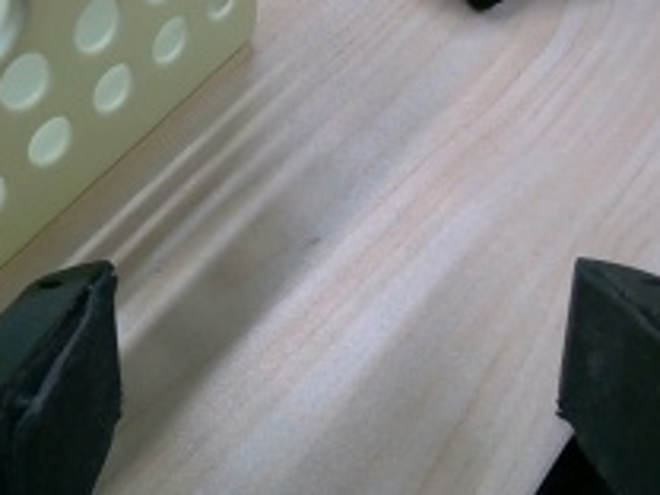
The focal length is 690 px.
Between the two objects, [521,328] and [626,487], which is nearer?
[626,487]

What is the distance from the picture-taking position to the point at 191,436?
0.12 meters

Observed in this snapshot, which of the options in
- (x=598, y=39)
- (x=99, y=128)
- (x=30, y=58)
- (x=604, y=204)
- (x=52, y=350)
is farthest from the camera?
(x=598, y=39)

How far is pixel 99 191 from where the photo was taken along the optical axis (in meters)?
0.14

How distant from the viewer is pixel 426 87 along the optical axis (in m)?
0.16

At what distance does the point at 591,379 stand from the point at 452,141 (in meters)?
0.07

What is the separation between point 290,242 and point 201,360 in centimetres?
2.9

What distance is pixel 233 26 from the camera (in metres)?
0.15

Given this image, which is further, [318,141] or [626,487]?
[318,141]

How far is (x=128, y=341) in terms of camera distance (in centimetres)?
12.5

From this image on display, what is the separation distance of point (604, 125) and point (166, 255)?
100 mm

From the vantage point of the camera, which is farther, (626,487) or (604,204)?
(604,204)

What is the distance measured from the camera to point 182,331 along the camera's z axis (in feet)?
0.42

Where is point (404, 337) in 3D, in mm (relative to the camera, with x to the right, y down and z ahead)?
(14, 17, 130)

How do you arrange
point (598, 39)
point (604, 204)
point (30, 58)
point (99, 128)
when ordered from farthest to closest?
point (598, 39), point (604, 204), point (99, 128), point (30, 58)

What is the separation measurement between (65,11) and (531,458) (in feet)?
0.34

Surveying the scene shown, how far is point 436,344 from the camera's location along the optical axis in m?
0.13

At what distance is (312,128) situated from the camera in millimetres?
150

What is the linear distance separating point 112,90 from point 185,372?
0.05 m

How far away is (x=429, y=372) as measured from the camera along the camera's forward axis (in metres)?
0.13

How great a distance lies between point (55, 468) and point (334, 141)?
0.10m

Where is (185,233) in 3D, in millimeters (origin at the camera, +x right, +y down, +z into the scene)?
(-29, -3, 136)

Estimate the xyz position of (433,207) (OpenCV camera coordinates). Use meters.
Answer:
(0.021, -0.008, 0.144)
